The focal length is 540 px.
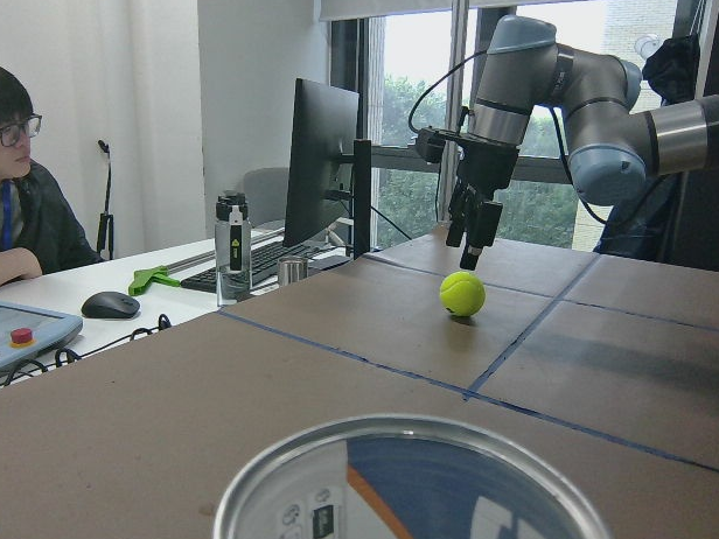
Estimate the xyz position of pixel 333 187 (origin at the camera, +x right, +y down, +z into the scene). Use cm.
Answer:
(-6.1, -19.2, 126.8)

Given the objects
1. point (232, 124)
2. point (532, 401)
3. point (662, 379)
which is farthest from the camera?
point (232, 124)

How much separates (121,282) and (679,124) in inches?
43.39

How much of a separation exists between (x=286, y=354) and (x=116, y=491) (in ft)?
0.909

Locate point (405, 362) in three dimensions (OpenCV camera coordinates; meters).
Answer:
(0.056, 0.113, 0.660)

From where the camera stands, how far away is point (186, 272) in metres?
1.314

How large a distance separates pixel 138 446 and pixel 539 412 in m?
0.388

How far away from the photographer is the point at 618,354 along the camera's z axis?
706 mm

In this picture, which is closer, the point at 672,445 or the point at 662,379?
the point at 672,445

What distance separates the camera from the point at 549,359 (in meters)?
0.682

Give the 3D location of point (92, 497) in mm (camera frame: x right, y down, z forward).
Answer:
(-203, 174, 411)

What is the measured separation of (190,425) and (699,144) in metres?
0.608

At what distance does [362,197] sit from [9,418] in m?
0.850

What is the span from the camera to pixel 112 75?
7.712 feet

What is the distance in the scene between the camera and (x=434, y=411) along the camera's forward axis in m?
0.552

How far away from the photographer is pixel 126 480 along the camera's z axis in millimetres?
432

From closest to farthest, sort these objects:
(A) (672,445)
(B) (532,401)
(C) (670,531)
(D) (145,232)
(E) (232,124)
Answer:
1. (C) (670,531)
2. (A) (672,445)
3. (B) (532,401)
4. (E) (232,124)
5. (D) (145,232)

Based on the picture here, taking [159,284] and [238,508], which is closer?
[238,508]

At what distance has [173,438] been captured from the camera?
1.609 ft

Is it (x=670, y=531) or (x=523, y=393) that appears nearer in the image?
(x=670, y=531)

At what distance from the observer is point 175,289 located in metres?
1.195

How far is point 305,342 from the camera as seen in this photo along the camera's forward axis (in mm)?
707

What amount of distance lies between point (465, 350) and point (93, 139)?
2.440 metres
